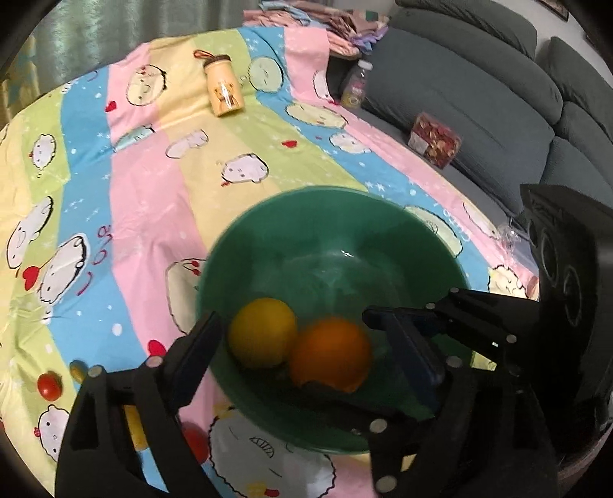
Query: Depth reading at the cloth near 153,215, in cm? Digits only.
Result: 23.6
Query: Checking: how far is the spot at pixel 343,327 from my camera right now, in cm? Digits only.
Result: 14.9
Query: Okay, the bottle near 224,90 versus the spot at pixel 339,342: which one's closer to the camera?
Result: spot at pixel 339,342
Query: What's the depth of the spot at pixel 182,154 in this frame, in cm? Digits only.
Result: 31.7
Query: What is the depth value of the spot at pixel 249,376, in cm? Digits only.
Result: 15.7
Query: What depth would a depth sensor at the camera report for the spot at pixel 219,113, in cm? Digits only.
Result: 39.8
